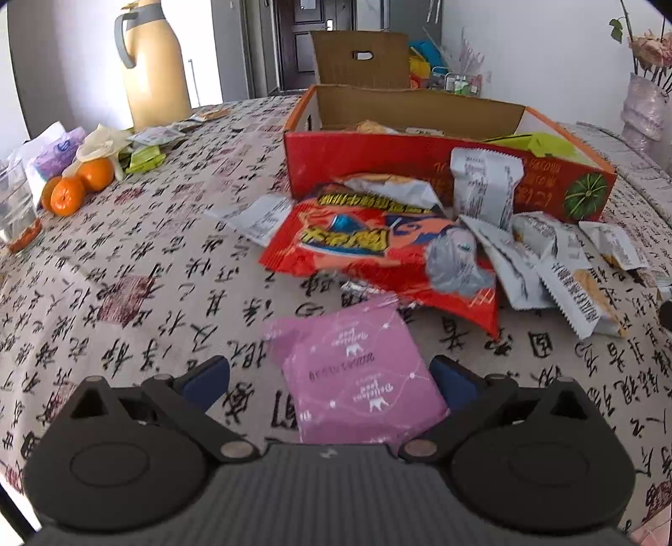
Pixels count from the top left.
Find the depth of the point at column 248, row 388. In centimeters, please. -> about 15.1cm
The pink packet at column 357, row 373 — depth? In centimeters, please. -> about 12.9cm
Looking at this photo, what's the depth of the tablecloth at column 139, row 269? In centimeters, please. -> about 21.9cm
